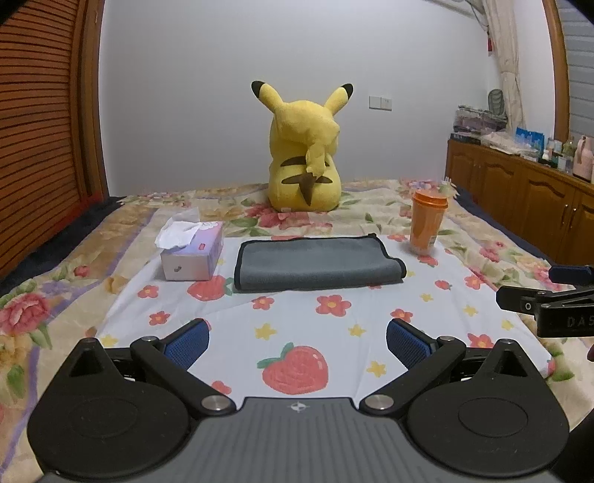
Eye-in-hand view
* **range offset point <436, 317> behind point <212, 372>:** 9.2 cm
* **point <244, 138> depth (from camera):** 165.2 cm
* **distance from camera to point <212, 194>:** 102.9 cm
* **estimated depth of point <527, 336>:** 32.1 cm
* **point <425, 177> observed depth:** 191.9 cm
